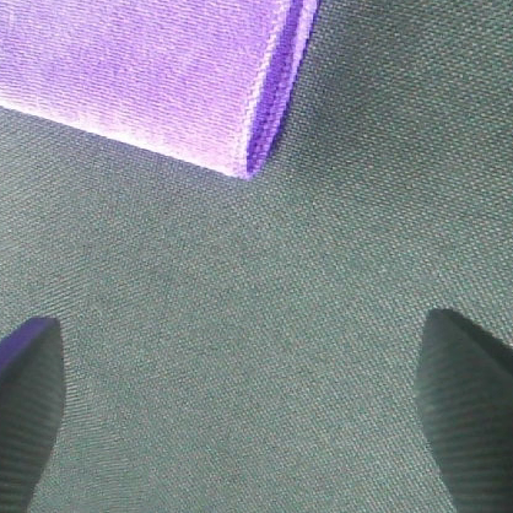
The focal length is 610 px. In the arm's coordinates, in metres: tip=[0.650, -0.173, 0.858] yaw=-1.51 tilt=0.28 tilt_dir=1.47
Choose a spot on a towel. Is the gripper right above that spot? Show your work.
Towel: at (151, 37)
Where the gripper would land: (318, 182)
Offset right in the picture ≈ -0.065 m
Offset up in the picture ≈ 0.052 m
Picture right, in the arm's axes = (cos(yaw), sin(yaw)) = (cos(-1.51), sin(-1.51)) = (0.061, -0.998)
Picture up, in the arm's axes = (-sin(yaw), cos(yaw)) = (0.998, 0.061)
Move = offset right × picture right + offset up × picture up = -0.065 × (0.061, -0.998) + 0.052 × (0.998, 0.061) = (0.048, 0.068) m
Target = tip + move = (0.650, -0.173) + (0.048, 0.068) = (0.698, -0.105) m
Length of the move = √(0.048² + 0.068²) = 0.083 m
Lined up (within 0.02 m)? 0.083 ≥ 0.02, so no
